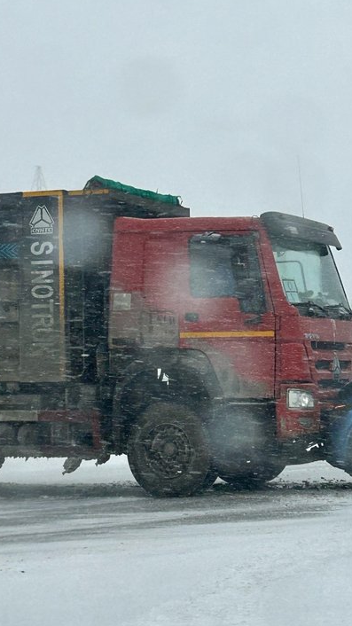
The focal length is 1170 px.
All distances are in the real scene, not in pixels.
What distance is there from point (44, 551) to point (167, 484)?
12.4ft

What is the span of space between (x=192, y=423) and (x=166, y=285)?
135cm

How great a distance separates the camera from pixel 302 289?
1151cm

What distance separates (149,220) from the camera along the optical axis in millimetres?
11473

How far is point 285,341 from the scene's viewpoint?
36.5 ft

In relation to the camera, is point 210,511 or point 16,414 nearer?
point 210,511

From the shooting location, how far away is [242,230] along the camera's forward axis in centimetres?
1135

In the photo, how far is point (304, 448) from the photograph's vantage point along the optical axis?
1129 centimetres

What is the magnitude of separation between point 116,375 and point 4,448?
1501 mm

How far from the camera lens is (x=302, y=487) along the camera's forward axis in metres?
12.2

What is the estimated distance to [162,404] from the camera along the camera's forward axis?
37.2ft

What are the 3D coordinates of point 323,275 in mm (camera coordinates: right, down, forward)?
(1500, -383, 11927)

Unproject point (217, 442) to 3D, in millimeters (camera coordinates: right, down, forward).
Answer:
(405, 1261, 11317)

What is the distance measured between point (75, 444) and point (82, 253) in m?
1.93

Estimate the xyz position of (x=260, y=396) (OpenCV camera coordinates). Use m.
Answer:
(0.81, 0.80, 11.17)

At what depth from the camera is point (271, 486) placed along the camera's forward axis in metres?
12.5

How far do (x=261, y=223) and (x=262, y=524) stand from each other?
11.6ft

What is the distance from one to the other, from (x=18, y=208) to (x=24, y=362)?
1.56 meters

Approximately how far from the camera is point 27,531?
29.5 feet
